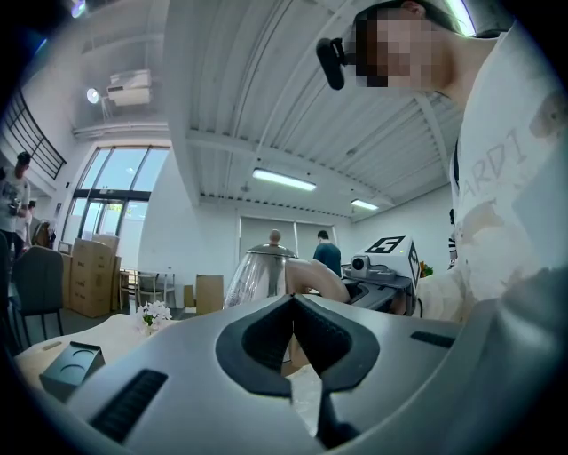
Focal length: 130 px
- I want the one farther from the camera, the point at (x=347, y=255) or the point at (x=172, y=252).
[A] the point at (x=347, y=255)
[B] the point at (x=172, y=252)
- A
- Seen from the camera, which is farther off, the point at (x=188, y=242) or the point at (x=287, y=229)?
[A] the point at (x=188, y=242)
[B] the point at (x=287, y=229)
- B
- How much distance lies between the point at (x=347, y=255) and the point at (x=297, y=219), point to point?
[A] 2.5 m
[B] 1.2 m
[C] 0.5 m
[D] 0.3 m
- A
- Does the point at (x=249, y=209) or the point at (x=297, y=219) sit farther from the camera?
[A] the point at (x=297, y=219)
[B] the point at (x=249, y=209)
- A
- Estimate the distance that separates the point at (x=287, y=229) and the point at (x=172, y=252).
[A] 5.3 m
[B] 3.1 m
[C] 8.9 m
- B
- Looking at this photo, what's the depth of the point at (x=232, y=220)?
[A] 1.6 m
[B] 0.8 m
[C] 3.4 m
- C
